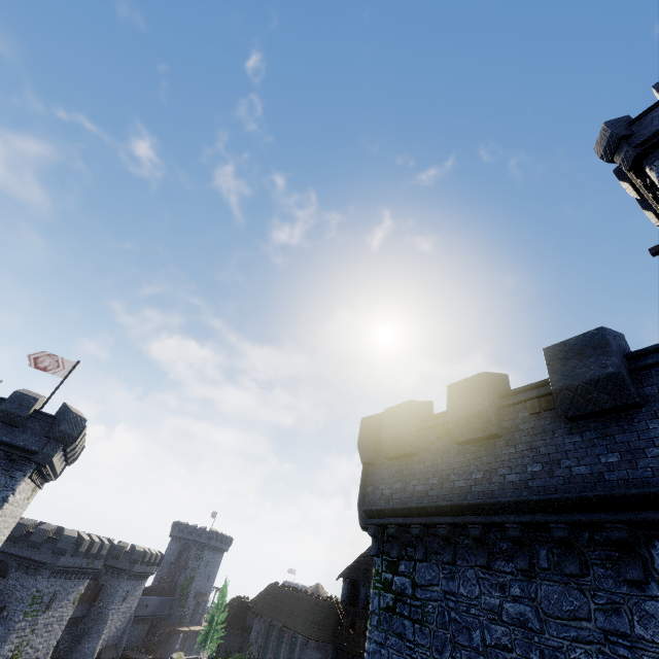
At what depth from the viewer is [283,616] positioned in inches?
1550

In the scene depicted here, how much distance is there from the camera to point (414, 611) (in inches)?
347

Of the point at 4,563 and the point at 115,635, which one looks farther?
the point at 115,635

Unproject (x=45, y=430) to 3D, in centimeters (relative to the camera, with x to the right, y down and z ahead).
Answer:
(-1747, 625, 2030)

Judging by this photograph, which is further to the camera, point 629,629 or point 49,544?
point 49,544

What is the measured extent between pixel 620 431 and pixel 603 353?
1599 millimetres

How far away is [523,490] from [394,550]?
4.68 meters

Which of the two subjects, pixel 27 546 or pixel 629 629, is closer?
pixel 629 629

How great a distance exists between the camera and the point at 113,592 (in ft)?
161

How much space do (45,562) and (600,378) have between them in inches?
2003

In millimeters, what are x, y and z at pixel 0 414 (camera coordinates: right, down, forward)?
(-19189, 4955, 19219)

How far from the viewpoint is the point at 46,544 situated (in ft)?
117

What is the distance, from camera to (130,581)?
170ft

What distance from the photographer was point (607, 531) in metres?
6.12

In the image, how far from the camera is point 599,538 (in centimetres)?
643

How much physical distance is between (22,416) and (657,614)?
27627 mm

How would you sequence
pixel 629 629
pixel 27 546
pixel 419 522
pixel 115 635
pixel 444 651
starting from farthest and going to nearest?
pixel 115 635, pixel 27 546, pixel 419 522, pixel 444 651, pixel 629 629

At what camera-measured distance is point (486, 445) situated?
888 cm

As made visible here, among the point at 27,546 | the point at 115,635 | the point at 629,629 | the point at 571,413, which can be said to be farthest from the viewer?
the point at 115,635

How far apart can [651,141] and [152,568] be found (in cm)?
8030

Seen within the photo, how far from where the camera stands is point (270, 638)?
3903 centimetres

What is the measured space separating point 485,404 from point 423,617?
572 cm

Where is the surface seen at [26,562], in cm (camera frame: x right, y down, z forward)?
(-3192, 2455, 3469)
